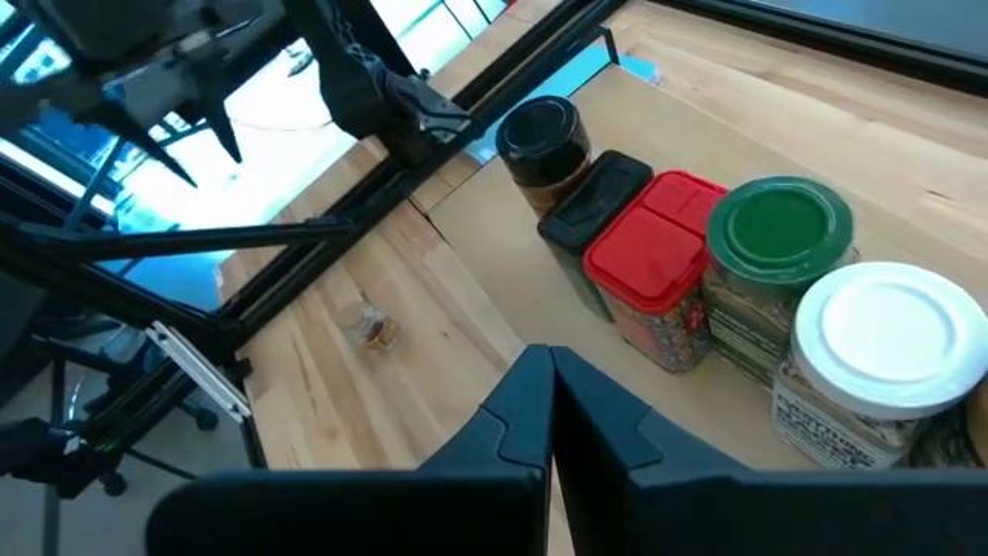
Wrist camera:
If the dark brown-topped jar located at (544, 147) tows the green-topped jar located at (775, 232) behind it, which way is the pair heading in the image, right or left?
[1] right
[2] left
[2]
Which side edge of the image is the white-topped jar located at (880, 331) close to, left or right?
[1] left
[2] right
[2]
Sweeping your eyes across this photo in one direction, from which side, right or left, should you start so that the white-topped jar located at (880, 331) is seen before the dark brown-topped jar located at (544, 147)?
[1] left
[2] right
[2]
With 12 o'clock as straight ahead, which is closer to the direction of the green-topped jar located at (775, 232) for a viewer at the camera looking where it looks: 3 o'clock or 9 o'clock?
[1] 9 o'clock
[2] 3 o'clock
[2]
